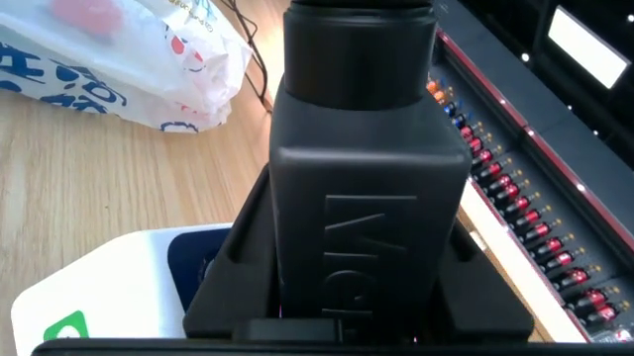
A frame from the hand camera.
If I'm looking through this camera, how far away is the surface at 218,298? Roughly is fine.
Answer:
3 inches
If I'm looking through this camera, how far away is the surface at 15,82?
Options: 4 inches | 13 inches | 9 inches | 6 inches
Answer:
6 inches
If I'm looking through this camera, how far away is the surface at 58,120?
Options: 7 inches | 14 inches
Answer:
7 inches
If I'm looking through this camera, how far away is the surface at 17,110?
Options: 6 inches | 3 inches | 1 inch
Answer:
6 inches
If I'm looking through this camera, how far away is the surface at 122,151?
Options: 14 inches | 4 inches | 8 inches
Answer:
8 inches
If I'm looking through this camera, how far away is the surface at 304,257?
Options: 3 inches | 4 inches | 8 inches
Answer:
3 inches
